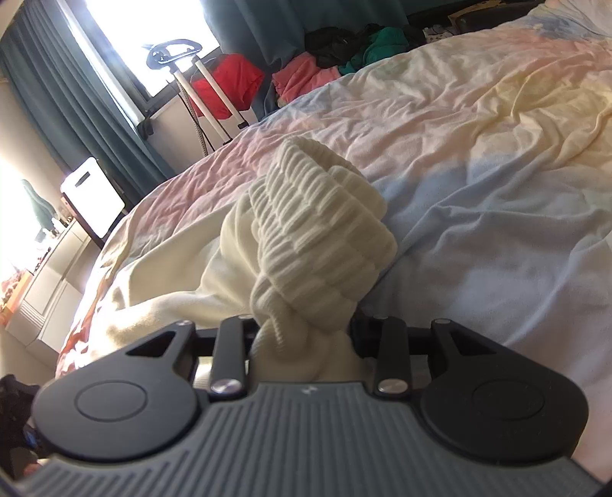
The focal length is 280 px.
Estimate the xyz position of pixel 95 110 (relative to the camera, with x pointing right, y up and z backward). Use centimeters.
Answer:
(-137.1, 80.6, -128.4)

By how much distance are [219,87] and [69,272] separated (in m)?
1.17

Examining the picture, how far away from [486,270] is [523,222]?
0.05 m

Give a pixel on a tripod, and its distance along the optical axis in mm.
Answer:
[217, 88], 1105 mm

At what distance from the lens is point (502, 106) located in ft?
0.93

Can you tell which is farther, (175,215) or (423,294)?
(175,215)

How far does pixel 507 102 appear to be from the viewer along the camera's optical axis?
0.28 metres

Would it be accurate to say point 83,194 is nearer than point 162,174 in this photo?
Yes

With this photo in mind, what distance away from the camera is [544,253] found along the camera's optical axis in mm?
143

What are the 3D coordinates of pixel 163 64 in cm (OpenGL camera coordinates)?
(-55.0, 64.8, -81.3)

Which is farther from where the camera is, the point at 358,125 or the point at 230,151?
the point at 230,151

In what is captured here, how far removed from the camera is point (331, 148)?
383 mm

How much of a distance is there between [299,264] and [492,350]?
0.07 meters

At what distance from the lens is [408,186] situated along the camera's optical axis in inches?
10.15

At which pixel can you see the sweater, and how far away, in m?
(161, 268), 0.247 m

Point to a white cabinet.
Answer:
(50, 283)

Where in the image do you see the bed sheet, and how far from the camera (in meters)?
(497, 161), 0.225 meters

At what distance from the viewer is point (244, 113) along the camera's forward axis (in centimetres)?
131.3

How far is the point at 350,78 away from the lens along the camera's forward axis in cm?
53.4

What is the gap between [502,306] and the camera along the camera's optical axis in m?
0.14

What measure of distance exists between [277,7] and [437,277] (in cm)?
156.3
